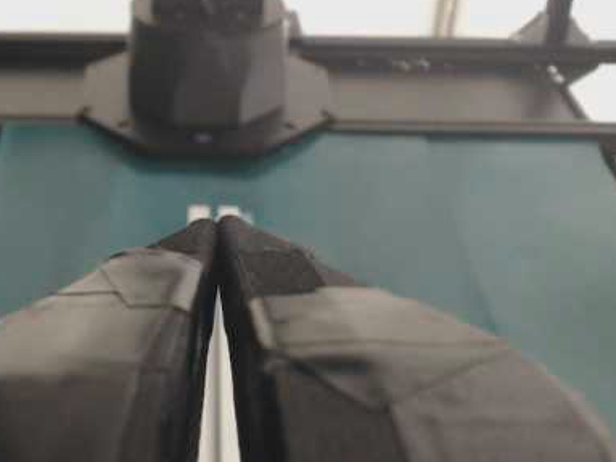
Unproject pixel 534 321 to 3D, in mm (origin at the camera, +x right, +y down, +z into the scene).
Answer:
(126, 50, 584)

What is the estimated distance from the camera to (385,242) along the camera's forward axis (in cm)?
62.9

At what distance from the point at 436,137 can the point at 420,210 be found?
12.5 centimetres

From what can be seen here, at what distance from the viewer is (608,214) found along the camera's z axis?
0.692 m

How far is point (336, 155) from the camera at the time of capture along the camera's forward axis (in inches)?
28.50

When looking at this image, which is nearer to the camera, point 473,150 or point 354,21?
point 473,150

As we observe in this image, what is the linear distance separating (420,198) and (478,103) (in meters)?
0.198

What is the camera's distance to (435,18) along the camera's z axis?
1.486m

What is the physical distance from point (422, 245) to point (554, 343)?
0.338 ft

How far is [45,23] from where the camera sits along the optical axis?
1394mm

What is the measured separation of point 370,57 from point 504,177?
24.0cm

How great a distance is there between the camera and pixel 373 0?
4.806 feet

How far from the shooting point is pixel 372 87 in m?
0.861

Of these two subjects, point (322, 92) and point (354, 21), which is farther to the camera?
point (354, 21)

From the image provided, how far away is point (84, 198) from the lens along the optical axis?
65.4cm

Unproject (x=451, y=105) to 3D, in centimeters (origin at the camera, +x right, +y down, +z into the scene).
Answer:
(11.6, -10.2, 83.8)

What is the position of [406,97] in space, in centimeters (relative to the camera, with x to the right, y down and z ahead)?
(8.0, -11.0, 84.7)

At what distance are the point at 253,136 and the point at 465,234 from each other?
6.53 inches

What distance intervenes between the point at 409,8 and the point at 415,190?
2.784 feet

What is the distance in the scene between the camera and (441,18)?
1.485 m
